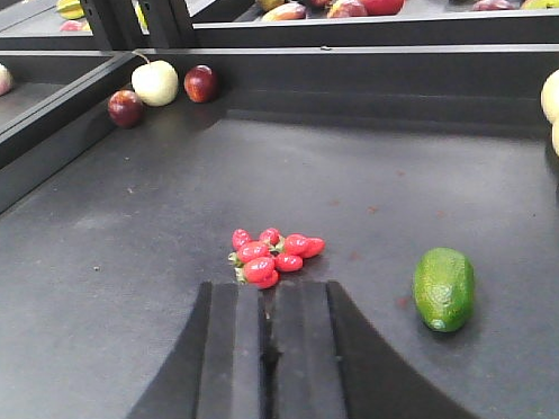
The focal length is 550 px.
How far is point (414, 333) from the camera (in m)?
0.48
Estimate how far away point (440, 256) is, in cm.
48.6
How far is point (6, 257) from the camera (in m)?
0.72
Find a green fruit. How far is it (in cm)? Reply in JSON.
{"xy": [442, 288], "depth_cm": 45.8}
